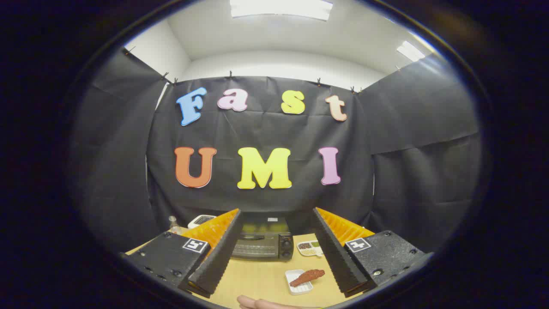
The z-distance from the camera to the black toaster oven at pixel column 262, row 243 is 447 millimetres.
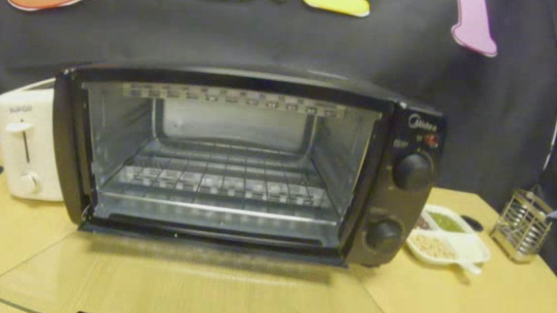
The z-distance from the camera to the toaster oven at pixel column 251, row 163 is 436 millimetres.
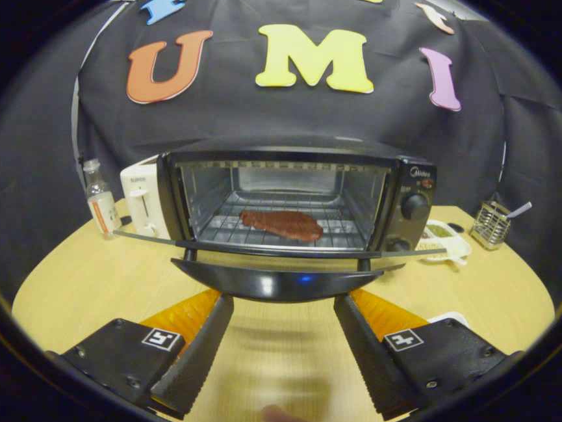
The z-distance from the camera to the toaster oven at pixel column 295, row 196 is 452 millimetres.
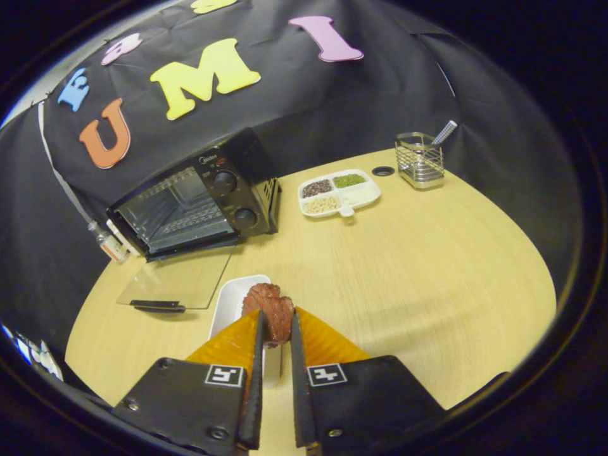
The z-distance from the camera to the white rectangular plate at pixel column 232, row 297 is 233 millimetres.
